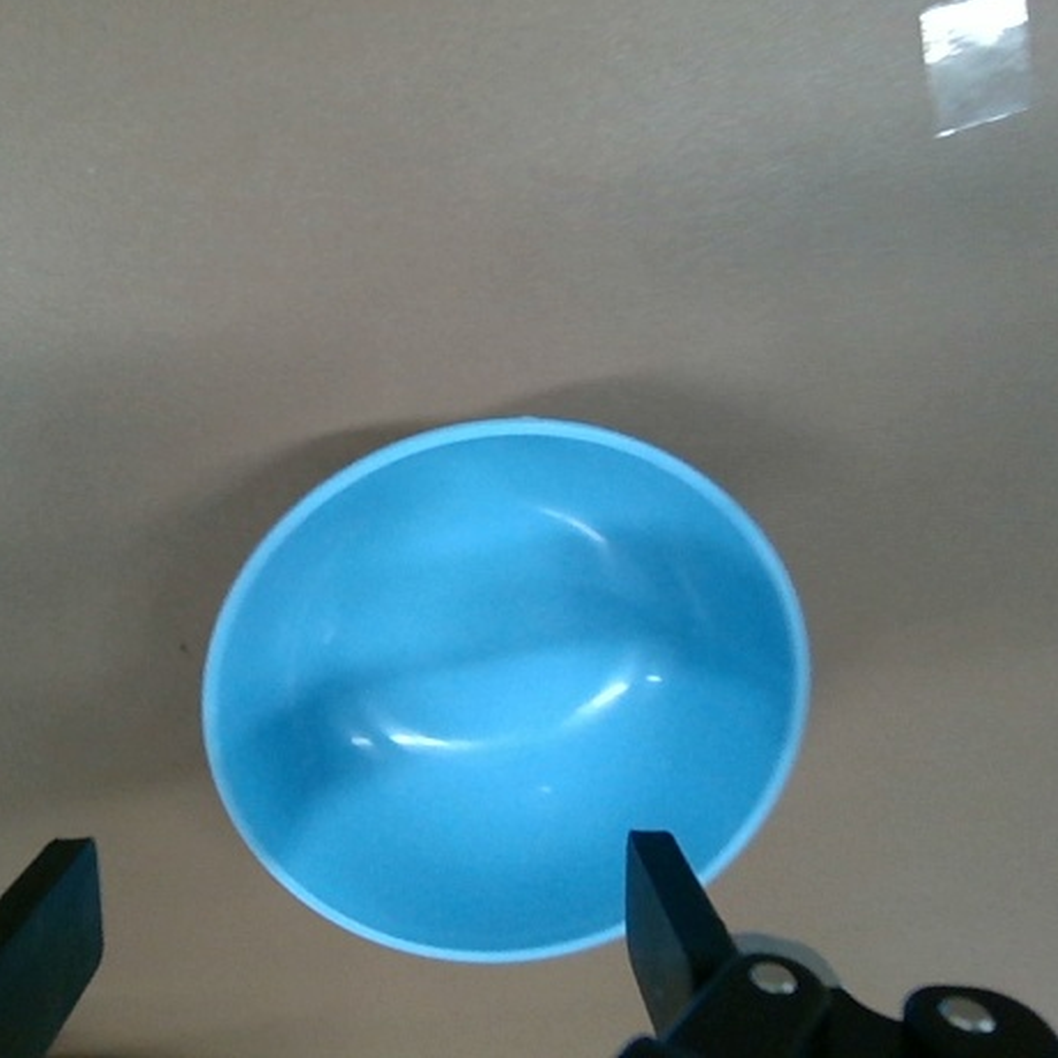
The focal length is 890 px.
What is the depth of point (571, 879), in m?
0.232
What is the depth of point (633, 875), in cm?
14.2
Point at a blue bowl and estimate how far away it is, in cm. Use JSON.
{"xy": [516, 645], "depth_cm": 24.5}
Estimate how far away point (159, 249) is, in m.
0.222
